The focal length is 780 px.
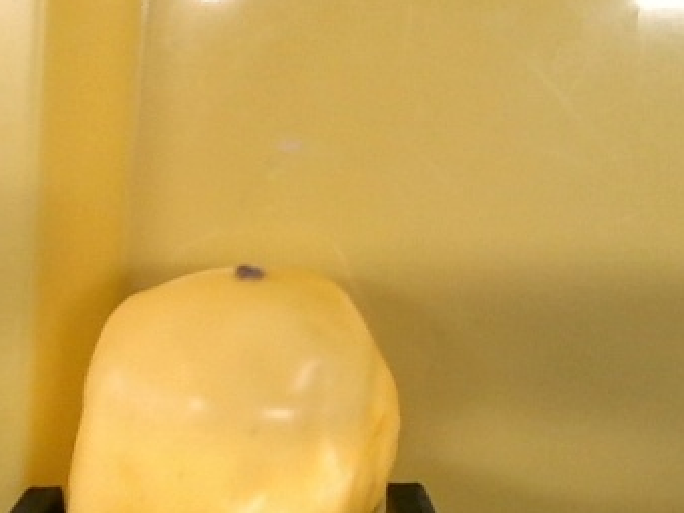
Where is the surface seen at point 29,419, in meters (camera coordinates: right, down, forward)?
(-0.061, 0.032, 0.146)

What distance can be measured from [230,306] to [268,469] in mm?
28

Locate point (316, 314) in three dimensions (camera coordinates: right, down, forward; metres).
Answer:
(-0.004, 0.010, 0.132)

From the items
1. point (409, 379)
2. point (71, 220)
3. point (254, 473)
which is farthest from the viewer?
point (409, 379)

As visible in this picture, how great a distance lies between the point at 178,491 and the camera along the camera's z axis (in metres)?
0.126

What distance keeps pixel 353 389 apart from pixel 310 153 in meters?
0.056

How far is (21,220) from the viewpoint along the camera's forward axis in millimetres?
139

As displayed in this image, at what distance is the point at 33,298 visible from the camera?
0.142 metres

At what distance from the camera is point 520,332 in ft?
0.565

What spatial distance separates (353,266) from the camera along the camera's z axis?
16.8 centimetres

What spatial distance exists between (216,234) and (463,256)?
53mm

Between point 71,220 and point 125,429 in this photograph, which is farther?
point 71,220

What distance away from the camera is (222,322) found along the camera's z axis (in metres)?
0.130

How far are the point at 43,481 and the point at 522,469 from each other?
0.338ft

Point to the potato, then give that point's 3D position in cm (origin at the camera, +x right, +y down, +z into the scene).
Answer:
[232,471], at (-1.8, 3.5, 12.5)

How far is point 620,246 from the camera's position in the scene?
17.1cm

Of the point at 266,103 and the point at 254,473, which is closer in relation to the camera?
the point at 254,473

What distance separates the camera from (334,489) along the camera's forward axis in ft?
0.423
